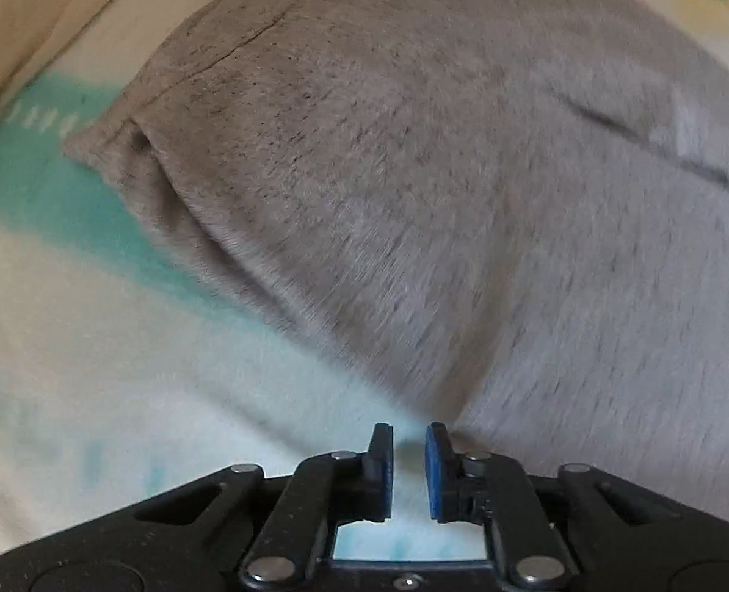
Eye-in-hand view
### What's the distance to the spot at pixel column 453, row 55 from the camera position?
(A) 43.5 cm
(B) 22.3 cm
B

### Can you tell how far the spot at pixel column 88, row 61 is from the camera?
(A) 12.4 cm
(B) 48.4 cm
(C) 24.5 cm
C

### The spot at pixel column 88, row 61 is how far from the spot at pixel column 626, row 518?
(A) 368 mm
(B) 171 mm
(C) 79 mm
A

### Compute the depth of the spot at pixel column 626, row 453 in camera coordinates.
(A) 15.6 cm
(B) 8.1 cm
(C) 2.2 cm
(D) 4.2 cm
A

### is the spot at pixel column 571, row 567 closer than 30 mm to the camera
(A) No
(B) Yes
A

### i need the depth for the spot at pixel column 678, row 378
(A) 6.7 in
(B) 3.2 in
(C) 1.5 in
A

